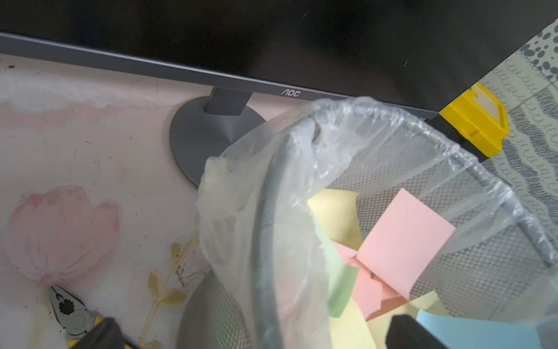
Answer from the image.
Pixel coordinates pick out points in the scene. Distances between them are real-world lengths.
Query: Kindly provide the distance between the spot at pixel (21,185) and the spot at pixel (517,167).
Result: 95.4 centimetres.
Query: From this vantage point, how far off is the spot at pixel (49,6)?
Result: 16.4 centimetres.
Query: Could you estimate how far the spot at pixel (21,185) is from the camera?
Result: 29.9 centimetres.
Query: Please determine how far apart the spot at pixel (501,164) and the spot at pixel (372,303) are.
Result: 69.7 centimetres.
Query: Depth to the spot at pixel (517,167), please.
Result: 71.5 centimetres.
Query: Tell me the distance from the camera to the spot at pixel (15,297).
Result: 25.3 centimetres.
Query: What's the camera depth reading for the spot at pixel (496,229)?
Result: 23.3 centimetres.
Query: The spot at pixel (501,164) and the spot at pixel (372,303): which of them is farther from the lens?
Result: The spot at pixel (501,164).
